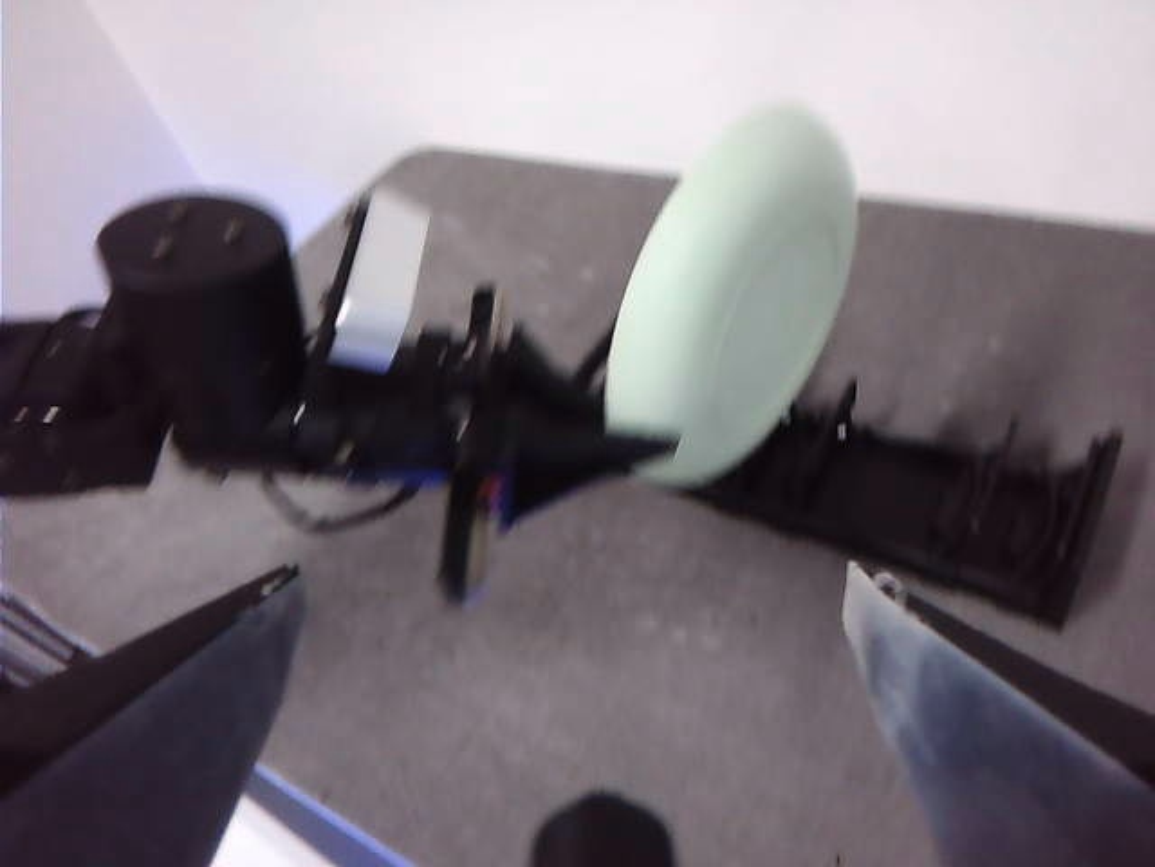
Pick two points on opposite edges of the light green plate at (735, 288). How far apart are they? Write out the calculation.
Physical size ~ 19.8 cm
Edge pixels: (654, 479), (810, 115)
Apparent size = sqrt((810 - 654)**2 + (479 - 115)**2) = 396 px
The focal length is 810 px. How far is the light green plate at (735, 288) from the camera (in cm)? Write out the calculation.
Depth = focal length * physical size / apparent size = 810 * 19.8 / 396 = 40.5 cm
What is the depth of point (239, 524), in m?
0.771
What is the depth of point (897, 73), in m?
0.773
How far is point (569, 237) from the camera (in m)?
0.960
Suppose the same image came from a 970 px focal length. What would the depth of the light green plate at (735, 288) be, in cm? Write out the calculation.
Depth = focal length * physical size / apparent size = 970 * 19.8 / 396 = 48.5 cm
